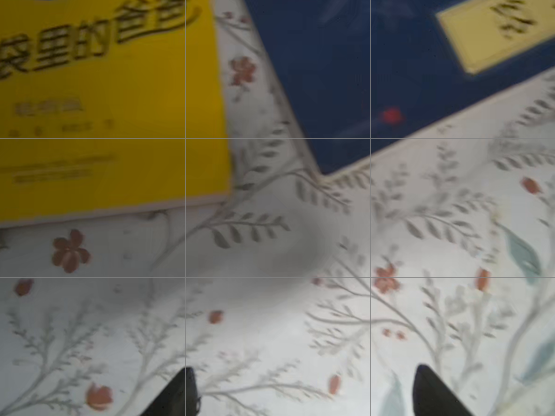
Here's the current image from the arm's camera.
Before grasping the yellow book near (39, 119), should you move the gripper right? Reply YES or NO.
NO.
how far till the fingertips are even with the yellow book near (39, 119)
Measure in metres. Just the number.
0.060
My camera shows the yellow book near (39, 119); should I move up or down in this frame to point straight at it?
up
